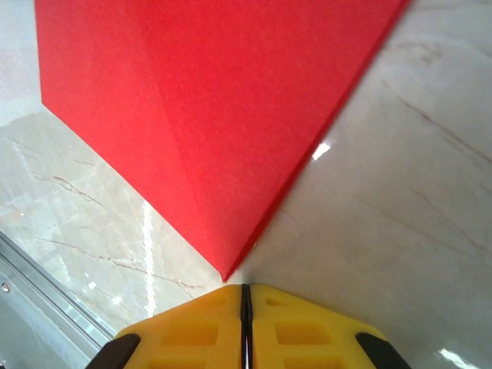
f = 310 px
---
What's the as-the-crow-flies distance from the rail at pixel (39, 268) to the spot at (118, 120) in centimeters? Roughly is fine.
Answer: 17
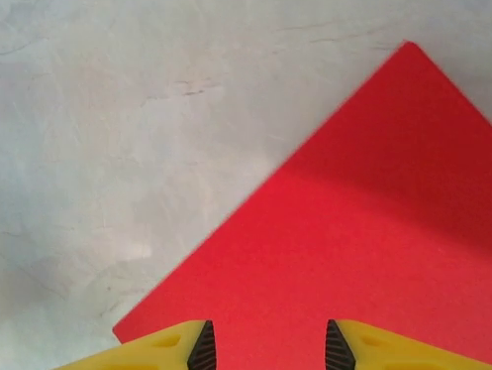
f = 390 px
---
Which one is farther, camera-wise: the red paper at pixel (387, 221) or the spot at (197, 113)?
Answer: spot at (197, 113)
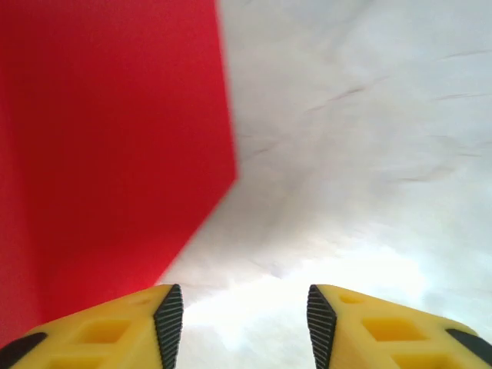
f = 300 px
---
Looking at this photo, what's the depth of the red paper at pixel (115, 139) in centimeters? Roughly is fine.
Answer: 13
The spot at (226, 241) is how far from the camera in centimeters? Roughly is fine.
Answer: 14
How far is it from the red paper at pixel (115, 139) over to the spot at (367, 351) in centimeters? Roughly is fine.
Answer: 12
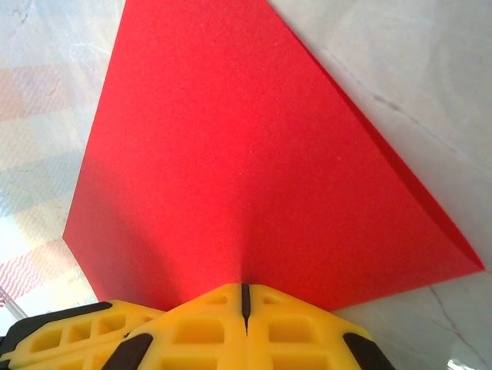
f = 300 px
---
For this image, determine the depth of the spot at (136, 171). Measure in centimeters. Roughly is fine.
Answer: 11
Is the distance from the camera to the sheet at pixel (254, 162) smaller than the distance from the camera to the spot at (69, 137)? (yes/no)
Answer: yes
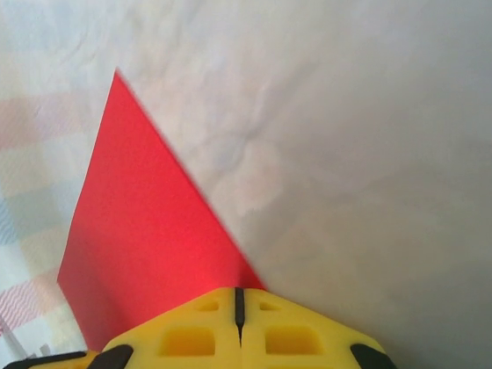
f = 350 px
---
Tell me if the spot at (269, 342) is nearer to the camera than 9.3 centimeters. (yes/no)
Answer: yes
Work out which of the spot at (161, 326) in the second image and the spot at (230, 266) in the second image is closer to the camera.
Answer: spot at (230, 266) in the second image
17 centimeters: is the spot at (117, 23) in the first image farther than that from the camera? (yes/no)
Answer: no
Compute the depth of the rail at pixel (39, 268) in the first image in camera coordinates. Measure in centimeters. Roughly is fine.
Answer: 21
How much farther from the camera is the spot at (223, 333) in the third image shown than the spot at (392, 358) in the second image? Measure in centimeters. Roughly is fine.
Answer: 8
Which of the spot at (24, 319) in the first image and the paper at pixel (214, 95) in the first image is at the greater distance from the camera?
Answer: spot at (24, 319) in the first image
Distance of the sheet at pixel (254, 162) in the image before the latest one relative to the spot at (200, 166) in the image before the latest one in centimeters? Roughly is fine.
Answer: 2
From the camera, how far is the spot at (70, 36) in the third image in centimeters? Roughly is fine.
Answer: 12
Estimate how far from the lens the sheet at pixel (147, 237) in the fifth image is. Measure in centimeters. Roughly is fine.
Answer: 12
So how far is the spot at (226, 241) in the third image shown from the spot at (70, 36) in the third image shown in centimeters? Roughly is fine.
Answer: 11
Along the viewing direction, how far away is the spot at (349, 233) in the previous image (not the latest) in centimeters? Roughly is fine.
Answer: 6
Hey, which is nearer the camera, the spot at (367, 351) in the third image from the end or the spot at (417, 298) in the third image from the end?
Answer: spot at (367, 351) in the third image from the end
